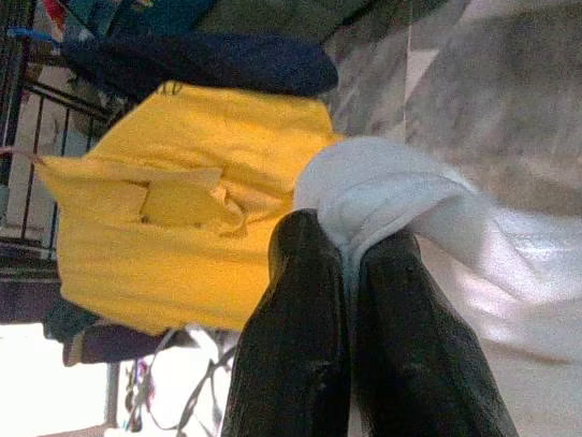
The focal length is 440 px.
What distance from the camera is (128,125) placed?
59.4 cm

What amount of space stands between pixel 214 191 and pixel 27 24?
0.351 m

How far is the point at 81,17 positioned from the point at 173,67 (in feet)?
2.370

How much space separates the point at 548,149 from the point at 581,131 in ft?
0.203

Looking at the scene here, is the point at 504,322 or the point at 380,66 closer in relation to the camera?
the point at 504,322

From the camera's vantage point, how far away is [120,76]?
0.648m

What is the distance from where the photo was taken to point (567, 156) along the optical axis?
29.91 inches

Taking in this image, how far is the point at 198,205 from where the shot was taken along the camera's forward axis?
0.682m

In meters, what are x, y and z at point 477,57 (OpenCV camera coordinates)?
(0.412, -0.356, 0.933)

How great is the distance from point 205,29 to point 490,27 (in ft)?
2.363

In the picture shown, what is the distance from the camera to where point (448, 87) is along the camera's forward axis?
0.983 metres

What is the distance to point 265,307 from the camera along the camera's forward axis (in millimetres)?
68

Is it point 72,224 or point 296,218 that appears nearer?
point 296,218

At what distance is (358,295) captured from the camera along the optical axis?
7.4 centimetres

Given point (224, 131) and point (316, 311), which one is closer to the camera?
point (316, 311)

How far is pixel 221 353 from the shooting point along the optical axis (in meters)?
1.351

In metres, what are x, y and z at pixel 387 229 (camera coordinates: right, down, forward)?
(0.017, 0.002, 0.078)

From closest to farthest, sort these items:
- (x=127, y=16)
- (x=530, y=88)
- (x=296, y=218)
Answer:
(x=296, y=218), (x=530, y=88), (x=127, y=16)

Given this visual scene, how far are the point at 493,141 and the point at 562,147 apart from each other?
0.138 meters

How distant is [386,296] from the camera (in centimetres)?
6.6

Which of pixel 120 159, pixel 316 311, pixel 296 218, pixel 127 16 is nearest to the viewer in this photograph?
pixel 316 311

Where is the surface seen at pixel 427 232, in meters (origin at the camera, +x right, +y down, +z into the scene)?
(0.029, 0.003, 0.091)

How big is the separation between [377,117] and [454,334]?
1155 mm
